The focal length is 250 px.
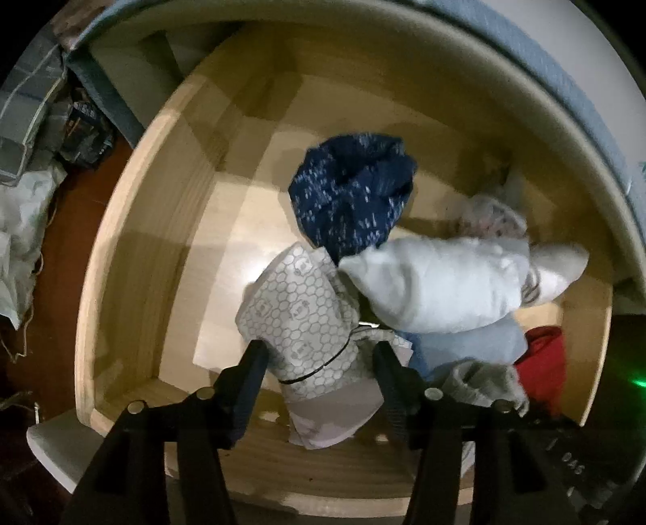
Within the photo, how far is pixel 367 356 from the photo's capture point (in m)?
0.12

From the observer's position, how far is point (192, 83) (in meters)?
0.09

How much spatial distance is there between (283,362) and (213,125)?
14.8 centimetres

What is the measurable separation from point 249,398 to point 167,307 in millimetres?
100

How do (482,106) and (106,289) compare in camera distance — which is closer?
(106,289)

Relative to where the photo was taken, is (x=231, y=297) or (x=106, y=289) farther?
(x=231, y=297)

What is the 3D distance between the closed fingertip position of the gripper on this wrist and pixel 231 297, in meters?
0.07

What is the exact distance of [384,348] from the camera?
10.8 centimetres

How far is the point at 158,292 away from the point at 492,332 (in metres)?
0.20

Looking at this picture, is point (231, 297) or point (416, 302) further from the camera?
point (231, 297)

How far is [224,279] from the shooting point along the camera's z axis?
0.16 m

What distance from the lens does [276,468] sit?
9.9cm

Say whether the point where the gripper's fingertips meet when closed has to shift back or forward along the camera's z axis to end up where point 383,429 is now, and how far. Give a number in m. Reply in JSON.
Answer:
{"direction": "forward", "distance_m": 0.029}

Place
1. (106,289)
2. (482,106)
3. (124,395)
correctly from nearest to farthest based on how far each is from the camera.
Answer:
(106,289), (124,395), (482,106)

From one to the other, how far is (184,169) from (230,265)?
0.230ft

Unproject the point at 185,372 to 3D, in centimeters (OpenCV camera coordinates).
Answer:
(-9.4, 6.7, 14.8)

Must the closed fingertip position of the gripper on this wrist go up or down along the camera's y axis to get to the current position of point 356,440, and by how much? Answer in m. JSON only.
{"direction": "down", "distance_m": 0.083}

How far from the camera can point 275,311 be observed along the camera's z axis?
11.7cm

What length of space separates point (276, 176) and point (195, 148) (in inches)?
2.54

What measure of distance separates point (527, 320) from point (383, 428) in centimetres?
18.0

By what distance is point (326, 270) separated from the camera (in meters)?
0.13

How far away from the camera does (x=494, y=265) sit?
0.370 ft

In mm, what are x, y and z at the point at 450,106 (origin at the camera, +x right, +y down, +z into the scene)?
(120, -156, 162)

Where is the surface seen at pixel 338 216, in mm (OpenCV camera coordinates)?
(10, -32, 129)

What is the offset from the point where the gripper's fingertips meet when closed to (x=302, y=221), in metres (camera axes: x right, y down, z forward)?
(-0.009, -0.067, 0.013)

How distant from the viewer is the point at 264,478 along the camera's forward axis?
3.42 inches

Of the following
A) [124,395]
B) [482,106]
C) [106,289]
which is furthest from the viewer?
[482,106]
